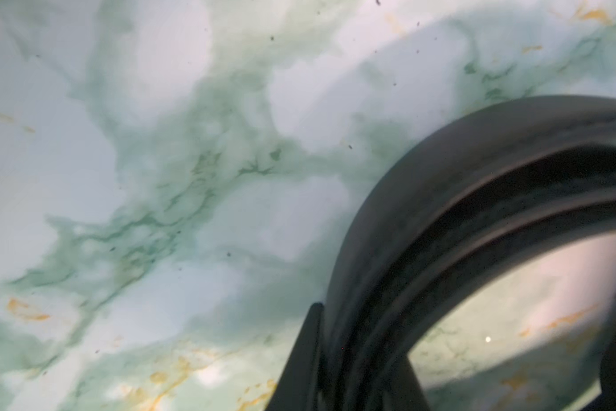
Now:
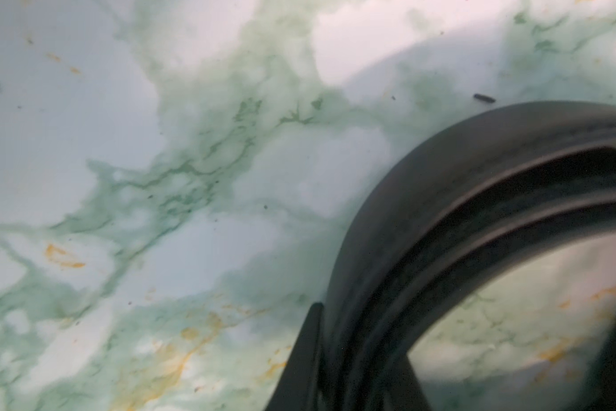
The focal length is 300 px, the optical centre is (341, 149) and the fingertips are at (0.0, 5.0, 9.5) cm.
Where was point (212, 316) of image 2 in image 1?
[181, 360]
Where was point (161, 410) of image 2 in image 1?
out of view
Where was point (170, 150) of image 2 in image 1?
[130, 203]
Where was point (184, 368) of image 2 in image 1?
[155, 410]
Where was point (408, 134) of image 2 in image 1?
[366, 180]
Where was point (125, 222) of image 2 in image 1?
[88, 274]
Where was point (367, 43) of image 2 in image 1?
[322, 96]
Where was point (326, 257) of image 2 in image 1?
[291, 298]
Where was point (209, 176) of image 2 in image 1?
[171, 227]
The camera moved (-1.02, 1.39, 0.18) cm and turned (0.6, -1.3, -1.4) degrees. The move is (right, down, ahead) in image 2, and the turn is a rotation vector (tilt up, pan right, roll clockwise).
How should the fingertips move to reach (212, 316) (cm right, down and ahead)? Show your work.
Match in image 1: (181, 360)
Lens distortion: small
Corrected for the turn = (181, 360) rotated by (-0.6, 1.3, 1.4) degrees = (183, 358)
Disparity in y = 358 - 316 = 42 px
Pixels from centre = 358 - 149 = 209 px
Depth = (focal length * move down - pixels from centre * move ahead) / disparity = (300 * 1.39 - 209 * 0.18) / 42 = (417 - 37.62) / 42 = 379.38 / 42 = 9.0 cm
Right of the camera ≈ -3.9 cm
Down from the camera ≈ 4.7 cm
Offset = (right, down, depth) - fingertips = (-3.9, 4.7, 9.0) - (0.0, 5.0, 9.5) = (-3.9, -0.3, -0.5) cm
Between the fingers? maybe
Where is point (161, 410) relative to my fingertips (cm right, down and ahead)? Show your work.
Match in image 1: out of view, so can't triangulate
Depth by eye ≈ 10.5 cm
Right of the camera ≈ -6.3 cm
Down from the camera ≈ 8.6 cm
Offset = (right, down, depth) - fingertips = (-6.3, 8.6, 10.5) - (0.0, 5.0, 9.5) = (-6.3, 3.6, 1.0) cm
Between the fingers? no
